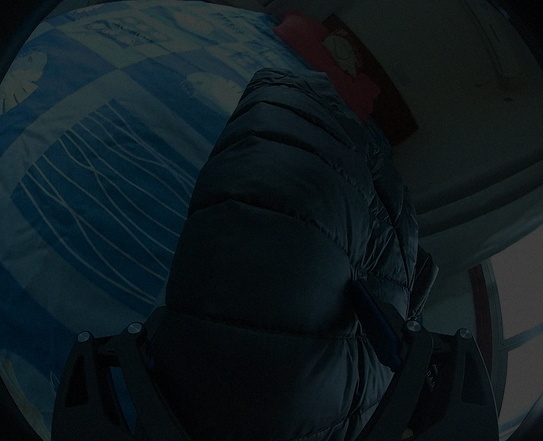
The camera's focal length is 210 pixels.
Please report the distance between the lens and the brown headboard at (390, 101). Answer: Close to 118.5 centimetres.
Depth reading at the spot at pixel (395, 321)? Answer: It's about 7.2 centimetres away.
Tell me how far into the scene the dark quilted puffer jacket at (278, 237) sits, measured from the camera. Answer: Maybe 8.2 centimetres.
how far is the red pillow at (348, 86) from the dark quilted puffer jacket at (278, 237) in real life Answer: Approximately 126.6 centimetres.
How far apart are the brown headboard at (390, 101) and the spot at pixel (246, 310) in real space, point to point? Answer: roughly 175.1 centimetres
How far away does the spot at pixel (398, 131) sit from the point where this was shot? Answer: The depth is 133.8 centimetres.
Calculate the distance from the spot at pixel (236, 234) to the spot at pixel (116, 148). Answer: Around 15.1 centimetres, point to point.
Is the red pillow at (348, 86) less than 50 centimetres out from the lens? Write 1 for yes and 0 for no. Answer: 0
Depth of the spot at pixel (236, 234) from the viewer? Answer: About 7.9 centimetres.
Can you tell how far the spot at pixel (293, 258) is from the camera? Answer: 8.1 centimetres or so.
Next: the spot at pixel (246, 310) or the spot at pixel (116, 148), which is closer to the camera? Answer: Going with the spot at pixel (246, 310).
